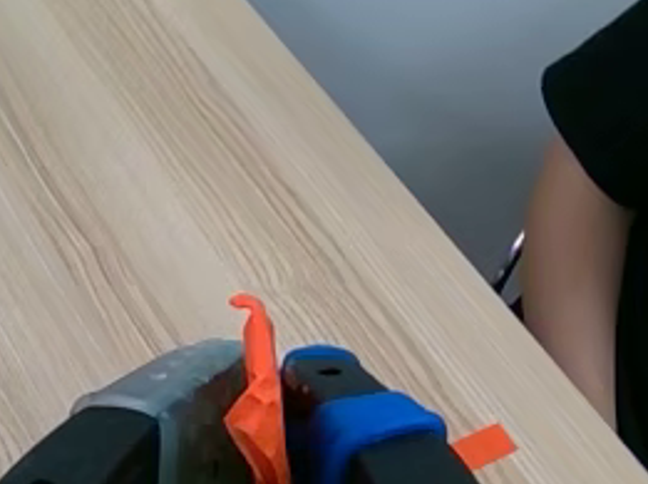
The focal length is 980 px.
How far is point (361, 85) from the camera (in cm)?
98.4
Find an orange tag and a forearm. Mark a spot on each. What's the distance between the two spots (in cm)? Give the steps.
Orange tag: pixel (490, 440), depth ≈ 54.4 cm
Forearm: pixel (574, 259), depth ≈ 75.6 cm
Offset in the image plane ≈ 15.5 cm
Depth offset = 75.6 - 54.4 = 21.2 cm
Straight-line distance = √(offset in the image plane² + depth offset²) = √(15.5² + 21.2²) = 26.3 cm
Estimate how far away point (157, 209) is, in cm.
59.0
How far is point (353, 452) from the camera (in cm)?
10.1
